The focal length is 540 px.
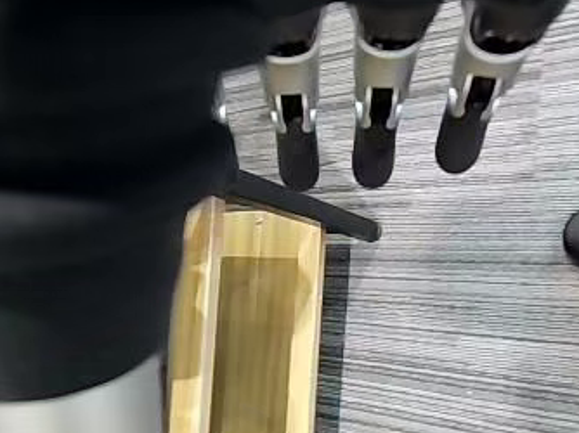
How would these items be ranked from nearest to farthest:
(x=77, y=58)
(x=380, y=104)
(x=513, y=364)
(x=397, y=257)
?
1. (x=77, y=58)
2. (x=380, y=104)
3. (x=513, y=364)
4. (x=397, y=257)

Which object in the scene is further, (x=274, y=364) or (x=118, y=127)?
(x=274, y=364)

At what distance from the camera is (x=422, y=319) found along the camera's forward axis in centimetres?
66.0

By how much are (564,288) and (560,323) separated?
0.04 meters

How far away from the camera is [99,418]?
0.186ft

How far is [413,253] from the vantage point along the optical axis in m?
0.68

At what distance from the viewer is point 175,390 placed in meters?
0.46

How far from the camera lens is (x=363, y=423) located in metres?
0.68

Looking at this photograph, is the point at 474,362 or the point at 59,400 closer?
the point at 59,400

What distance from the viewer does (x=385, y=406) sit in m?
0.66

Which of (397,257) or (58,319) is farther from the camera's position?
(397,257)

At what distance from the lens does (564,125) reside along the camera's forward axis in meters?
0.62

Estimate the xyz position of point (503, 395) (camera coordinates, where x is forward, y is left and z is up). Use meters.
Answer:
(0.594, -0.239, -0.200)

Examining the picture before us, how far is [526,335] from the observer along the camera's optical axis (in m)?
0.59

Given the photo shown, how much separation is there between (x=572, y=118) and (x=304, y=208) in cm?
30.3

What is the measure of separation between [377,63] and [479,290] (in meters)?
0.54

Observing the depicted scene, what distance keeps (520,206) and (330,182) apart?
0.810 feet

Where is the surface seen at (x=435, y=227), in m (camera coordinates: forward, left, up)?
(0.673, -0.178, -0.016)

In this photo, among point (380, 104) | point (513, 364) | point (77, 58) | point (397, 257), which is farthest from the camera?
point (397, 257)

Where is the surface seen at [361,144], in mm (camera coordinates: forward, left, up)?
(185, -24, 23)

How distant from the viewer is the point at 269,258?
65.7 cm

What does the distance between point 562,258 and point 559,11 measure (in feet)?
1.83

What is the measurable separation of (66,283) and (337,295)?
0.69 m
